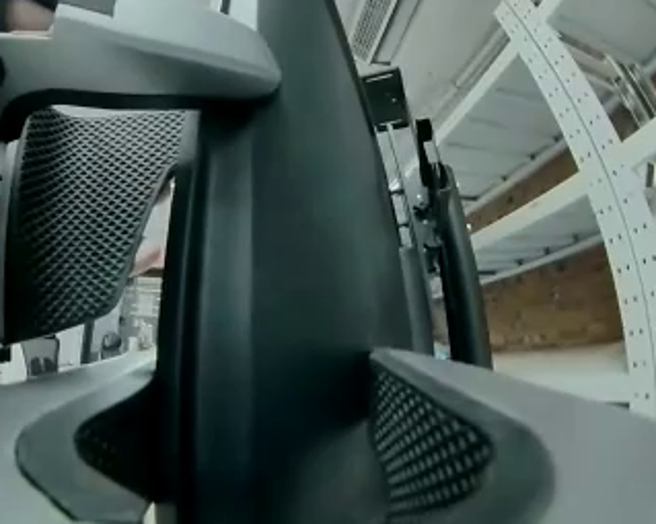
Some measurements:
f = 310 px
Measured from the camera, the spot at pixel (461, 83) is 1.59 m away.
The distance between the lens and the spot at pixel (519, 159) is 1.29 m.
The spot at pixel (533, 151) sits 1.23 m from the camera.
In this image, the depth of the spot at pixel (418, 58) is roughly 1.48 m.
The distance between the camera and the spot at pixel (554, 317) comes out to 1.31 m.
Comparing the spot at pixel (492, 177) with the spot at pixel (529, 46), the nearer to the camera is the spot at pixel (529, 46).
In the real scene, the spot at pixel (418, 58) and the spot at pixel (554, 317) are separated by 1.47 m, point to point.
